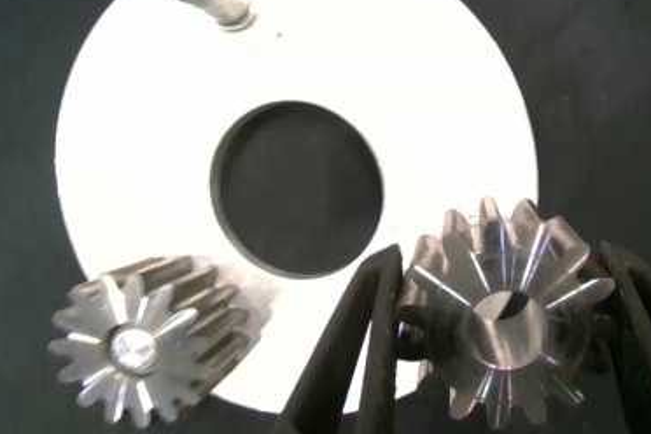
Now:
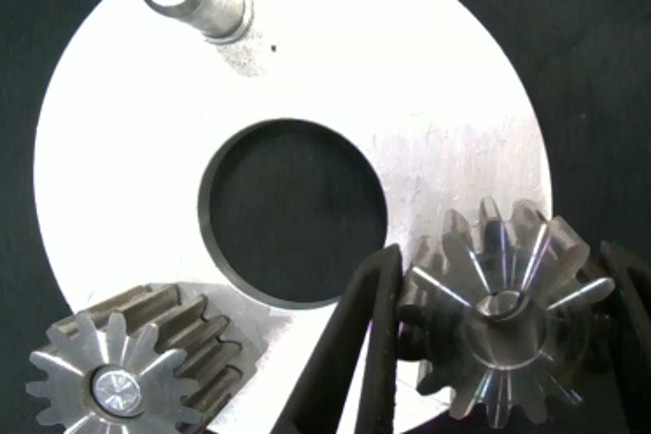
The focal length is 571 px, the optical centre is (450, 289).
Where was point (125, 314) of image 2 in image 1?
[141, 276]
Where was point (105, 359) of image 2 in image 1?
[123, 319]
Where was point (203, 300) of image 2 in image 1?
[213, 269]
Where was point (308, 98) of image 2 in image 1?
[310, 80]
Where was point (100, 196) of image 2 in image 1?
[118, 173]
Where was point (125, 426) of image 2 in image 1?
[140, 382]
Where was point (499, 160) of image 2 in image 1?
[488, 138]
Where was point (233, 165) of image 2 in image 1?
[242, 144]
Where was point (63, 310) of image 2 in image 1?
[82, 280]
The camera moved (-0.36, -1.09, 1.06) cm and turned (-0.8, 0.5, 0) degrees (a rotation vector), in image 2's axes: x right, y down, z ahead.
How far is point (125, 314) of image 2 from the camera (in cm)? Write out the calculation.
Same point in image 1: (141, 276)
Lens distortion: small
Corrected for the turn = (141, 276) rotated by (0.8, -0.5, 0) degrees = (134, 268)
Shift in y = 268 − 314 = -46 px
Pixels from centre = 268 − 289 = -21 px
Depth = (focal length × move down − pixels from centre × move ahead) ÷ shift = (571 × (-1.09) − (-21) × 1.06) ÷ (-46) = (-622.39 − (-22.26)) ÷ (-46) = -600.13 ÷ (-46) = 13.0 cm
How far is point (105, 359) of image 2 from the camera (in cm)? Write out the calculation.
Same point in image 1: (123, 319)
Lens distortion: small
Corrected for the turn = (123, 319) rotated by (0.8, -0.5, 0) degrees = (117, 311)
Shift in y = 311 − 359 = -48 px
Pixels from centre = 311 − 289 = 22 px
Depth = (focal length × move down − pixels from centre × move ahead) ÷ shift = (571 × (-1.09) − 22 × 1.06) ÷ (-48) = (-622.39 − 23.32) ÷ (-48) = -645.71 ÷ (-48) = 13.5 cm
